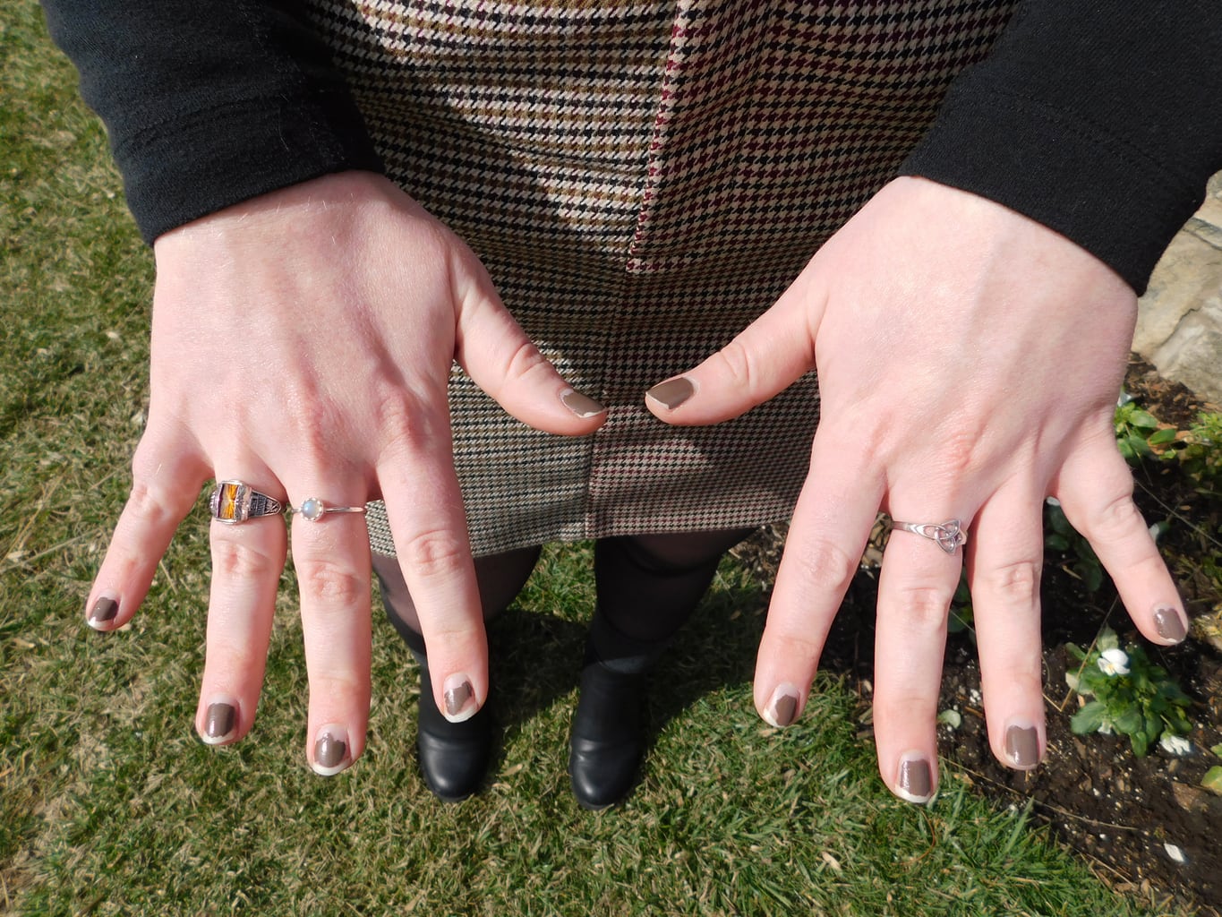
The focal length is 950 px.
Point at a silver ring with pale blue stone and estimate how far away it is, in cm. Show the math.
Pixel: (319, 509)
Edges: (288, 510), (364, 509)
Size in the image = √((364 − 288)² + (510 − 509)²) = 76 px
True size ≈ 2.2 cm
Depth = focal length × true size / size in the image = 950 × 2.2 / 76 = 27.5 cm
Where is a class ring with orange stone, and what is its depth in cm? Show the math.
Pixel: (241, 502)
Edges: (208, 501), (284, 508)
Size in the image = √((284 − 208)² + (508 − 501)²) = 76 px
True size ≈ 2.3 cm
Depth = focal length × true size / size in the image = 950 × 2.3 / 76 = 28.8 cm
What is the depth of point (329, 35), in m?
0.285
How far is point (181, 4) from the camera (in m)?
0.263
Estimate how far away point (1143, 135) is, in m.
0.272
